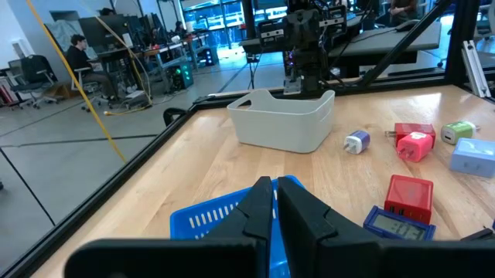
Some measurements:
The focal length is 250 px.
Still short of the red block located at (410, 195) after the jaws advance 100 millimeters straight ahead?
1. Yes
2. No

1.

Which way is the blue basket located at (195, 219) from the hand, and how far along each of the hand's axes?
1. left by 74 millimeters, down by 132 millimeters, forward by 149 millimeters
2. right by 74 millimeters, up by 132 millimeters, forward by 149 millimeters
3. right by 74 millimeters, down by 132 millimeters, forward by 149 millimeters
4. left by 74 millimeters, up by 132 millimeters, forward by 149 millimeters

1.

Relative to the TCP, is the red block located at (410, 195) off to the right?
1. Yes
2. No

1.

